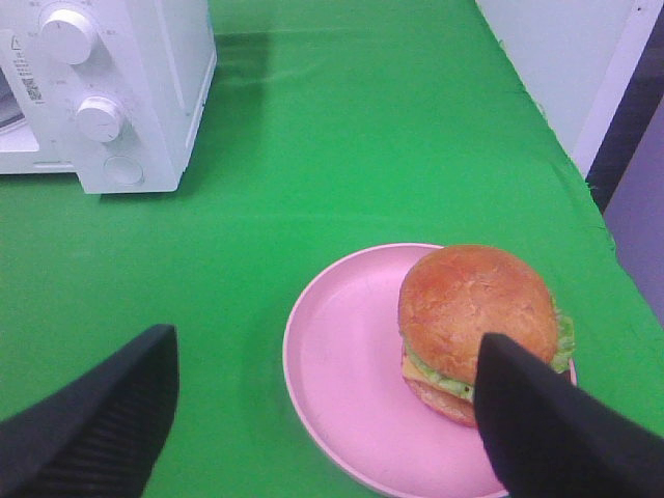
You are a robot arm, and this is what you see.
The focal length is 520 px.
<question>Compare the depth of point (57, 332) and the burger @ (472, 310). Which is farther?</question>
<answer>point (57, 332)</answer>
<question>Check which of point (520, 213) and the round pink plate @ (341, 362) is farther from the camera.</question>
<answer>point (520, 213)</answer>
<question>Quick one: point (198, 240) or point (116, 394), which is farther out from the camera?</question>
<answer>point (198, 240)</answer>
<question>Which one is less deep in the scene, point (366, 233) or point (458, 350)?</question>
<answer>point (458, 350)</answer>
<question>What's the camera's distance to point (323, 58)?</question>
<answer>76.7 centimeters</answer>
<question>If you measured straight from the burger @ (472, 310) to point (116, 394) with a ruler, what would you get?</question>
<answer>26.7 centimeters</answer>
<question>I'm wondering how far point (366, 233) is from the round pink plate @ (341, 362).</question>
<answer>15.2 centimeters</answer>
